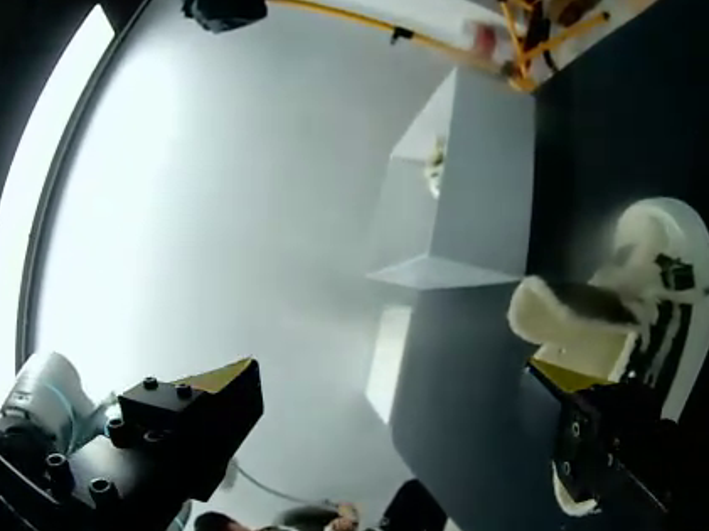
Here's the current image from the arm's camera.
Query: Camera-wise, the point at [511, 501] or the point at [181, 302], which is closer?
Result: point at [511, 501]
Query: i need the depth for the point at [682, 265]
(in centimetres) Leave out the unit.
Result: 16
Query: Estimate depth: the point at [282, 385]. (in centimetres) Leave out the unit.
Result: 159
Query: How long would a straight line from the point at [181, 302] to the point at [143, 246] be (centimetres)? Leave out the unit.
Result: 32
Query: How far does the camera sit from the point at [143, 246] (centimetres)? Leave out the unit.
Result: 150
Query: Quick one: depth of the point at [469, 14] (centimetres)? Leave out the unit.
Result: 170
Query: Estimate how far the point at [469, 14] lies from the point at [282, 385] in the physical scene. (in centimetres) Leave out the unit.
Result: 233
